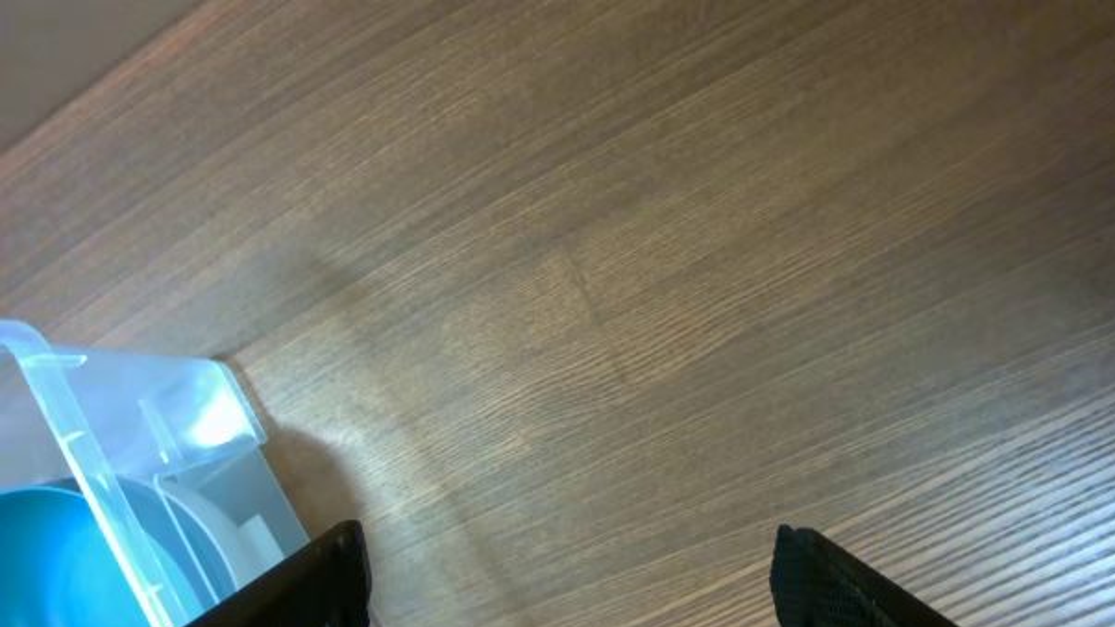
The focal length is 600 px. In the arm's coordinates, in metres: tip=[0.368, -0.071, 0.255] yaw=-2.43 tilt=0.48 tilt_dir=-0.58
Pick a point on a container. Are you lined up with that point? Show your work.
Container: at (130, 426)
Going straight down, the gripper lands at: (653, 404)
Error right in the picture: about -0.267 m
Error up in the picture: about -0.008 m
Picture right, in the arm's axes = (cos(yaw), sin(yaw)) = (cos(-2.43), sin(-2.43)) = (-0.757, -0.653)
Picture up, in the arm's axes = (-sin(yaw), cos(yaw)) = (0.653, -0.757)
Move = error right * picture right + error up * picture up = -0.267 * (-0.757, -0.653) + (-0.008) * (0.653, -0.757) = (0.197, 0.180) m
New position = tip + move = (0.368, -0.071) + (0.197, 0.180) = (0.565, 0.109) m
Distance to move = sqrt(0.197^2 + 0.180^2) = 0.267 m
Lined up (within 0.02 m)? 0.267 >= 0.02, so no
